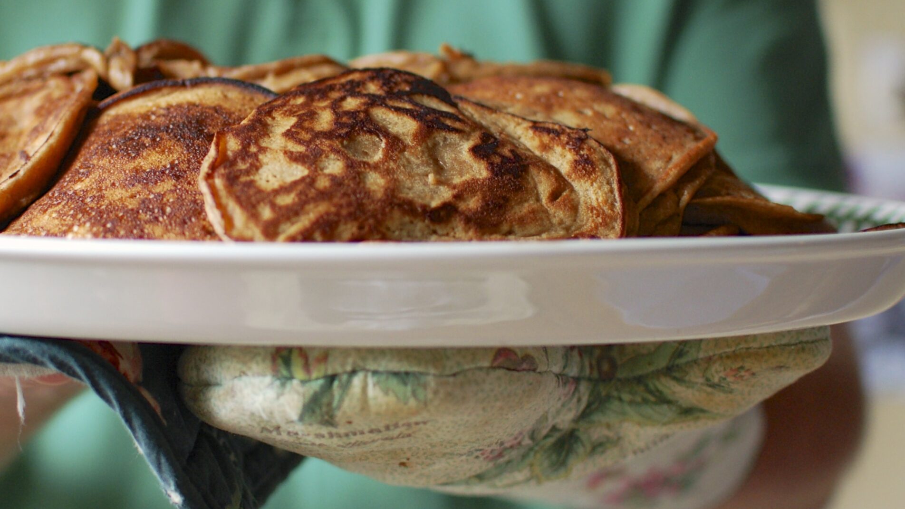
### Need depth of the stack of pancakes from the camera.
310 millimetres

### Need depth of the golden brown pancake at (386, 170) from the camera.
306 millimetres

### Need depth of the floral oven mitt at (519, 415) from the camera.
331 millimetres

